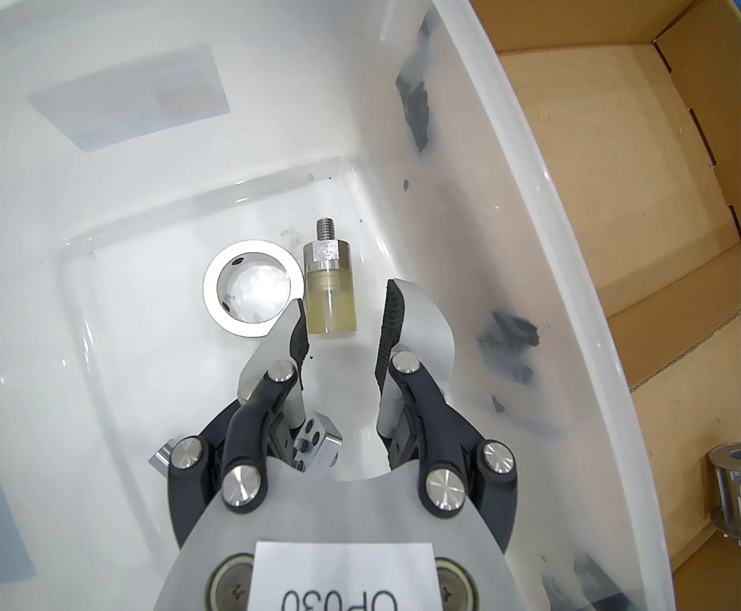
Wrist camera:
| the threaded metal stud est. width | 2.3 cm |
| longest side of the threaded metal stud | 5.8 cm |
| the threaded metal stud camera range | 13.4 cm |
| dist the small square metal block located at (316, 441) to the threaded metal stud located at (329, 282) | 7.3 cm |
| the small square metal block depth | 12.9 cm |
